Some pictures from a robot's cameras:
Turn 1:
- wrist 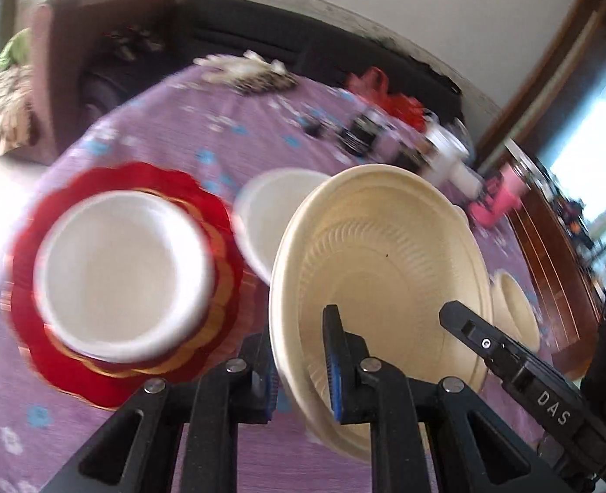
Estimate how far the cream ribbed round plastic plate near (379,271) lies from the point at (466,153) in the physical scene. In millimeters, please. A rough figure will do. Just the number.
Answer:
431
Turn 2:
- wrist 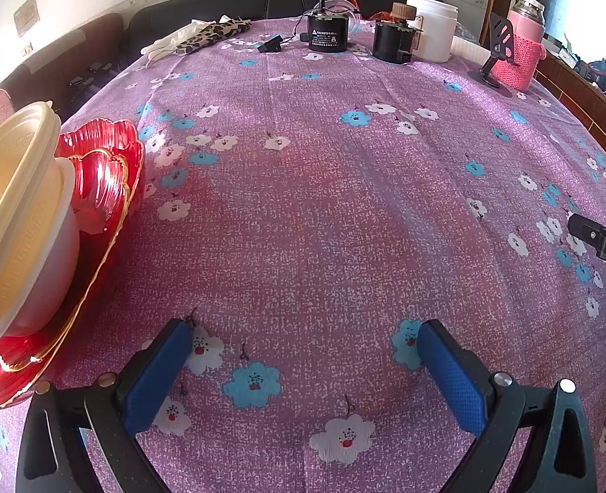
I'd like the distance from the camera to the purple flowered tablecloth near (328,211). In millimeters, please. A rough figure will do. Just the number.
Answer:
146
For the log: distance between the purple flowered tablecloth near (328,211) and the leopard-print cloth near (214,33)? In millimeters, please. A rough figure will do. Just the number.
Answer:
454
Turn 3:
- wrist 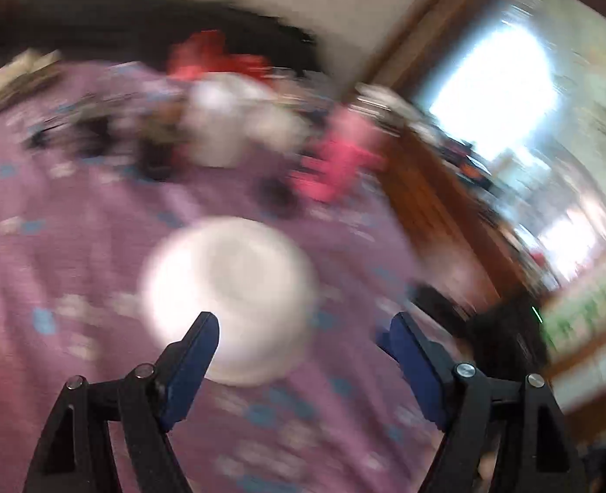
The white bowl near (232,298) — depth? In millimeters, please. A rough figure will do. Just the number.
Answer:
179
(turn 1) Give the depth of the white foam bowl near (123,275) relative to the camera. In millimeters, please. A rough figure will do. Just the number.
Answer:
186
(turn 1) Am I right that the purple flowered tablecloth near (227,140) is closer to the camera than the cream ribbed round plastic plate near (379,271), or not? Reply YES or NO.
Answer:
NO.
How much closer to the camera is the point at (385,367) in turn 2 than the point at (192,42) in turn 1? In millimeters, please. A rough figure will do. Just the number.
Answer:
948
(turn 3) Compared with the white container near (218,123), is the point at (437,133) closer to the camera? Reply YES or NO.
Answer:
NO.
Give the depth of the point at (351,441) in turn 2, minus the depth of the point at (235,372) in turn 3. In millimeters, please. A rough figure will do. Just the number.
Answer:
-93
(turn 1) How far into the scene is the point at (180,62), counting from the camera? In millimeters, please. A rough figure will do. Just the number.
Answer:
1093
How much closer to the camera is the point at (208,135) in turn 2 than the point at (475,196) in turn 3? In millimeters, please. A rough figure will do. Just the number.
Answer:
644
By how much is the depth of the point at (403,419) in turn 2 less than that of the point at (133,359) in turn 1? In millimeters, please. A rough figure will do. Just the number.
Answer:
40
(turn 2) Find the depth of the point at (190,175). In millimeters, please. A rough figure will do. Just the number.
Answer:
164
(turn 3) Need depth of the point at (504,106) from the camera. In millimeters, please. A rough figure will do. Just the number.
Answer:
1006
